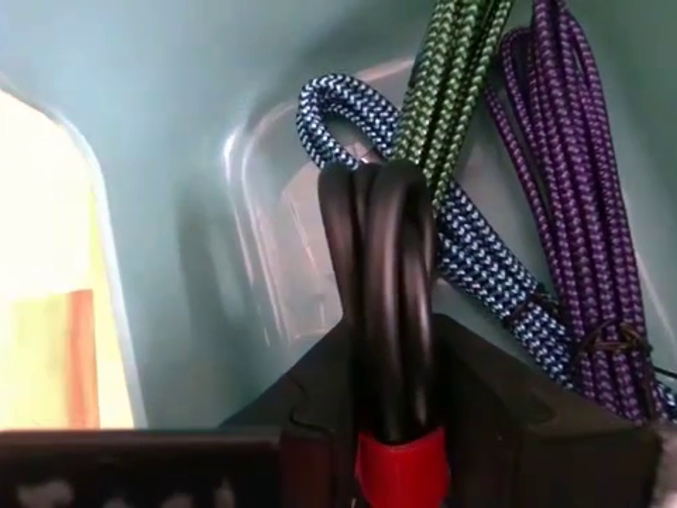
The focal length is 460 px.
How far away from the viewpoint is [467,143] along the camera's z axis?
12.4cm

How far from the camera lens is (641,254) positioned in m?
0.116

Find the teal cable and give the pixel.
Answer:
(461, 247)

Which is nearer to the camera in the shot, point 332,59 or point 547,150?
point 547,150

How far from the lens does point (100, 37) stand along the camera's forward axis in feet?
0.319

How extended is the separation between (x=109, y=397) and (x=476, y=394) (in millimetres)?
128

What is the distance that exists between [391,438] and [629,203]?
9.0 centimetres

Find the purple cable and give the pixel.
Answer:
(573, 212)

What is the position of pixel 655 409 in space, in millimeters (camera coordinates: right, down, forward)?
(70, 34, 97)

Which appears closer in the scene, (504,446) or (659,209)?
(504,446)

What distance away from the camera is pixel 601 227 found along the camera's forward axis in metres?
0.103

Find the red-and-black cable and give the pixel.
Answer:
[377,282]

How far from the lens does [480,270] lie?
0.113 m

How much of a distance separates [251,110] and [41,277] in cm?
9.6

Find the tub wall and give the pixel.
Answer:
(164, 155)

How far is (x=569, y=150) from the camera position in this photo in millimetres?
105

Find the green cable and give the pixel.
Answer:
(450, 85)

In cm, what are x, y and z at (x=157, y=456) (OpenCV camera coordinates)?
(-1.4, 1.5, 3.4)

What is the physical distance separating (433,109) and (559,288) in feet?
0.172

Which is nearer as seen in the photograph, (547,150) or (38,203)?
(547,150)

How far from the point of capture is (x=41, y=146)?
168 mm

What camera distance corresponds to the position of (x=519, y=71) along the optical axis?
112 millimetres
